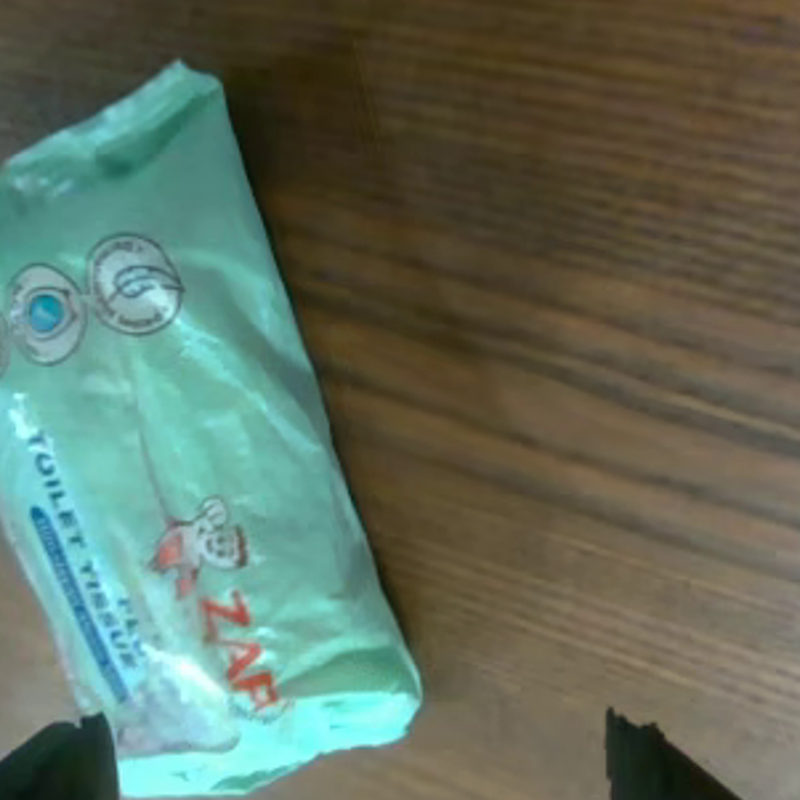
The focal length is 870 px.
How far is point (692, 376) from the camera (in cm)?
12.0
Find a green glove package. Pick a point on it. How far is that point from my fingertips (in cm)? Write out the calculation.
Where the fingertips would meet: pixel (341, 777), depth: about 9.5 cm
Green glove package: pixel (81, 277), depth: about 12.2 cm
Ahead = object depth - fingertip depth = 12.2 - 9.5 = 2.7 cm
Right of the fingertips: about -3.7 cm
Down from the fingertips: about -6.1 cm
Straight-line distance = sqrt(ahead^2 + right^2 + down^2) = sqrt(2.7^2 + (-3.7)^2 + (-6.1)^2) = 7.6 cm
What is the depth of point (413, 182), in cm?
12.4
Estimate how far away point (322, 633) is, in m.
0.135
